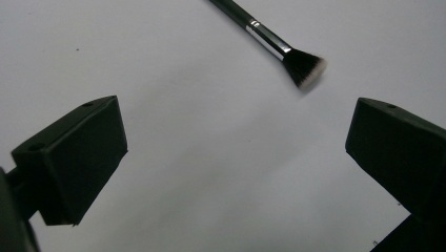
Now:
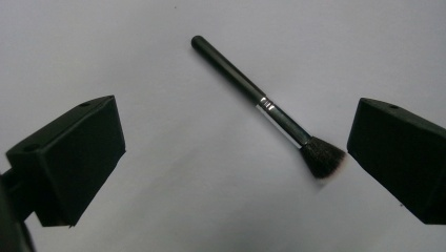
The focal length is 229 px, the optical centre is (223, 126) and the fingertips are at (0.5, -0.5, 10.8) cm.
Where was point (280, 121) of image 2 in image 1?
[265, 36]
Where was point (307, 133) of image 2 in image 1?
[288, 45]
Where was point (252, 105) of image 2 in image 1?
[242, 28]
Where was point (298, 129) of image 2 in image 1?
[279, 41]
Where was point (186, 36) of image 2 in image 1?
out of view
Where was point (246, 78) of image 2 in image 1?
[237, 5]
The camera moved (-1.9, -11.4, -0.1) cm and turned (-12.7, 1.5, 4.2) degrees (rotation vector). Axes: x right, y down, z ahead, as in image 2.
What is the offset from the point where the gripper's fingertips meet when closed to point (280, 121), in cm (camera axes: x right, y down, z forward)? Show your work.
In image 1: (265, 36)
Lens distortion: small
With the camera's turn undone = (265, 36) rotated by (12.7, -1.5, -4.2) degrees = (254, -32)
Parallax in y = -32 − 121 = -153 px
Pixels from centre = -32 − 126 = -158 px
Depth = (focal length × move down − pixels from centre × move ahead) ÷ parallax = (229 × (-11.4) − (-158) × (-0.1)) ÷ (-153) = (-2610.6 − 15.8) ÷ (-153) = -2626.4 ÷ (-153) = 17.2 cm
Right of the camera = (x − centre x) × depth ÷ focal length = (280 − 223) × 17.2 ÷ 229 = 4.3 cm
Down from the camera = (y − centre y) × depth ÷ focal length = (121 − 126) × 17.2 ÷ 229 = -0.4 cm
From the fingertips = (right, down, depth) − fingertips = (4.3, -0.4, 17.2) − (0.5, -0.5, 10.8) = (3.8, 0.1, 6.4) cm
Between the fingers? no
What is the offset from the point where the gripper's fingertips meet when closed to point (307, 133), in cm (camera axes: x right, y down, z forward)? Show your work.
In image 1: (288, 45)
Lens distortion: small
With the camera's turn undone = (288, 45) rotated by (12.7, -1.5, -4.2) degrees = (280, -22)
Parallax in y = -22 − 133 = -155 px
Pixels from centre = -22 − 126 = -148 px
Depth = (focal length × move down − pixels from centre × move ahead) ÷ parallax = (229 × (-11.4) − (-148) × (-0.1)) ÷ (-155) = (-2610.6 − 14.8) ÷ (-155) = -2625.4 ÷ (-155) = 16.9 cm
Right of the camera = (x − centre x) × depth ÷ focal length = (307 − 223) × 16.9 ÷ 229 = 6.2 cm
Down from the camera = (y − centre y) × depth ÷ focal length = (133 − 126) × 16.9 ÷ 229 = 0.5 cm
From the fingertips = (right, down, depth) − fingertips = (6.2, 0.5, 16.9) − (0.5, -0.5, 10.8) = (5.7, 1.0, 6.1) cm
Between the fingers? no
